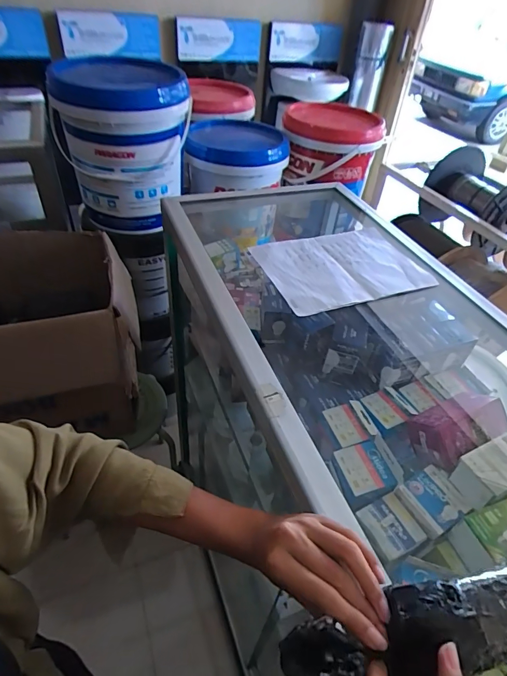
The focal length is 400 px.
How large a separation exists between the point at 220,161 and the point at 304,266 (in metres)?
0.639

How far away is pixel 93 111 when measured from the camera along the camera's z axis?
32.88 inches

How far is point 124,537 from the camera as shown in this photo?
0.445 metres

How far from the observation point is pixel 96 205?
103.4 cm

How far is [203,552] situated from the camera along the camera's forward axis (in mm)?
2174

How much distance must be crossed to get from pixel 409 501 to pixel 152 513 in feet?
1.042

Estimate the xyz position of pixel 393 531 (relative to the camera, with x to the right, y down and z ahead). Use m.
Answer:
(0.165, 0.227, 0.467)

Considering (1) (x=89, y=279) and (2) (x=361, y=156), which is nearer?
(1) (x=89, y=279)

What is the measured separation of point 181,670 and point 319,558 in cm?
237.8

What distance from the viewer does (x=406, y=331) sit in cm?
64.2

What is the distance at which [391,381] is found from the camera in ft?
1.991

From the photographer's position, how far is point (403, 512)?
0.487 meters

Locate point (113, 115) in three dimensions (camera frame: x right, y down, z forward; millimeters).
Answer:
(-296, -472, 841)

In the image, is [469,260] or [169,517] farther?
[469,260]

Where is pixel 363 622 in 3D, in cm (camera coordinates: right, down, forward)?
(6.8, 17.5, 24.4)

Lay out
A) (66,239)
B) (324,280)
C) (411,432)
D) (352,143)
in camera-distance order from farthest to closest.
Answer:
(352,143)
(66,239)
(324,280)
(411,432)

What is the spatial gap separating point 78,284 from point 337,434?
810mm

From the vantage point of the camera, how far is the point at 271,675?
0.953m

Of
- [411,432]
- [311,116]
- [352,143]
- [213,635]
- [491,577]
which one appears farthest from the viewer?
[213,635]

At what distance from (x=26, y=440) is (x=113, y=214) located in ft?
2.729

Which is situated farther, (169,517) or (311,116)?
(311,116)

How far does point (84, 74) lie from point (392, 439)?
956 mm

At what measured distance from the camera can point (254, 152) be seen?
109.1cm
